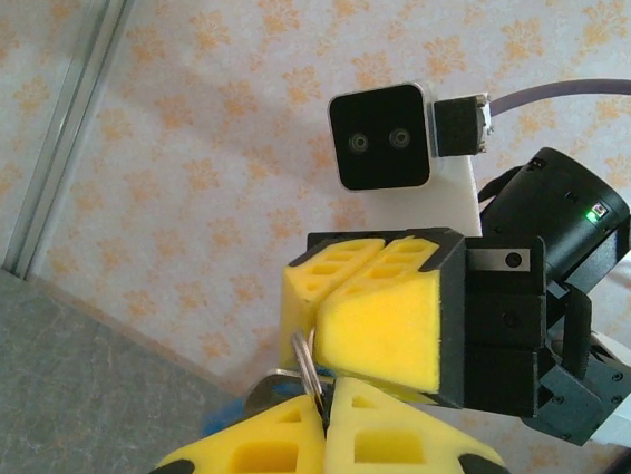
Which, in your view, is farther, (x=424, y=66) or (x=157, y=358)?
(x=157, y=358)

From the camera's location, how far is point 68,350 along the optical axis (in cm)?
61.2

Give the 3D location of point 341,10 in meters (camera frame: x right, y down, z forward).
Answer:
(0.034, -0.290, 0.563)

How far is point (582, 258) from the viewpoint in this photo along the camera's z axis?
230 mm

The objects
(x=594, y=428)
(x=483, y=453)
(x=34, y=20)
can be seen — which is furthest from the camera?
(x=34, y=20)

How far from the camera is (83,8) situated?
559 mm

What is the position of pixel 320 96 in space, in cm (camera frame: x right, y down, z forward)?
(0.7, -19.1, 59.8)

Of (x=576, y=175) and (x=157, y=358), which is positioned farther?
(x=157, y=358)

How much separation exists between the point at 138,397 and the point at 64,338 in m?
0.140

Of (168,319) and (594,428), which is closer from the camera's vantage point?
(594,428)

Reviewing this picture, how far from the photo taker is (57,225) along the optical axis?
70.3 centimetres

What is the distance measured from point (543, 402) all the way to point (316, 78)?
1.583ft

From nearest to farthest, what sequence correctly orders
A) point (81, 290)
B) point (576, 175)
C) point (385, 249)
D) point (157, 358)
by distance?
point (385, 249)
point (576, 175)
point (157, 358)
point (81, 290)

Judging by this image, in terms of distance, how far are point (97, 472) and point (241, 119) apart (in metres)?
0.472

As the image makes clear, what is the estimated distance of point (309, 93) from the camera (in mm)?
599

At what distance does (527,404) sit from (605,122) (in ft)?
1.806

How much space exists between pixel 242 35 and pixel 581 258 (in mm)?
512

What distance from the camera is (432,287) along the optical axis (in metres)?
0.120

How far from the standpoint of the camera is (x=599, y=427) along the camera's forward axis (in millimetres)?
260

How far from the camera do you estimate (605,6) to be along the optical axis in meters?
0.523

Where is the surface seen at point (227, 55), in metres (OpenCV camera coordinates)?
(-0.118, -0.246, 0.596)

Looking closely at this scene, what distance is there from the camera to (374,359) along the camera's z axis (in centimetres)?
11.3

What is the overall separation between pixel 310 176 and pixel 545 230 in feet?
1.437
